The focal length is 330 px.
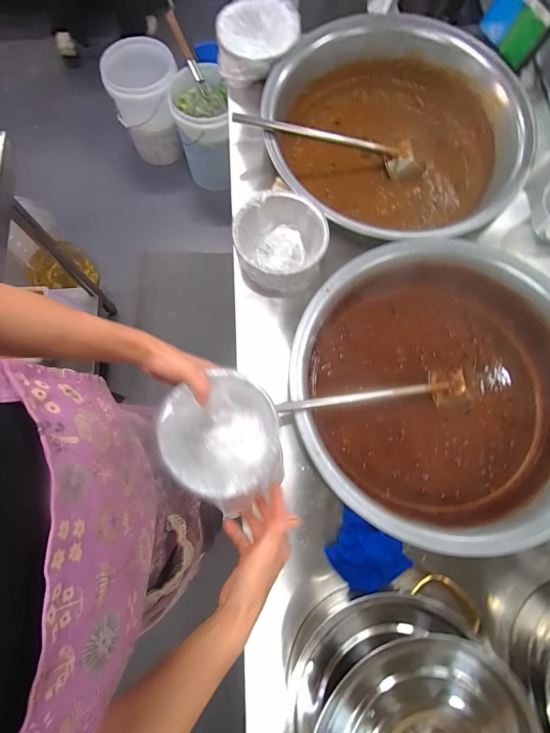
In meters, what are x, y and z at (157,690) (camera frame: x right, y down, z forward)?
(-0.117, 0.321, 0.304)

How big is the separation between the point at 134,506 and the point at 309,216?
0.688 m

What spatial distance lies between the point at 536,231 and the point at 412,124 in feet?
1.868

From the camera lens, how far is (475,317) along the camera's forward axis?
803 mm

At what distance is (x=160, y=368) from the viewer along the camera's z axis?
0.431 metres

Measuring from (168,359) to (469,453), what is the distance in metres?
0.658

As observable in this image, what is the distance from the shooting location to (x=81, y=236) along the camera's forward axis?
170.6 cm

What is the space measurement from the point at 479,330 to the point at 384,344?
8.84 inches

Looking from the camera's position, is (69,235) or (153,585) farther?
(69,235)

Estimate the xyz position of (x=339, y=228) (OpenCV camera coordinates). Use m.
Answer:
(0.144, -0.312, 0.791)

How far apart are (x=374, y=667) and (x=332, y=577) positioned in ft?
0.476

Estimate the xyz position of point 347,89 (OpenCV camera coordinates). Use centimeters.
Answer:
(21.4, -82.7, 106.8)

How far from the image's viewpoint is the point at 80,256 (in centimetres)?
151.7

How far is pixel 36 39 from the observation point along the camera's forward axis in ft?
6.332

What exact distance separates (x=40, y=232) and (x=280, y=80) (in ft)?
2.729

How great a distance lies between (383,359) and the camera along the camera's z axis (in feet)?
2.565

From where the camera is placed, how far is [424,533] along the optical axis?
0.577 meters

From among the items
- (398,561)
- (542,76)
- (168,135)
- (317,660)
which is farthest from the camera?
(168,135)

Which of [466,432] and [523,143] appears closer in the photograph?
[466,432]

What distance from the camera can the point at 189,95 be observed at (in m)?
1.505

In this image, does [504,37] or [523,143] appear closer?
[523,143]

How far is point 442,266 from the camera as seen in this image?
77.2 cm

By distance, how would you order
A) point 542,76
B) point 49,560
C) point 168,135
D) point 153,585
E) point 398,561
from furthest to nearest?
1. point 168,135
2. point 542,76
3. point 398,561
4. point 153,585
5. point 49,560
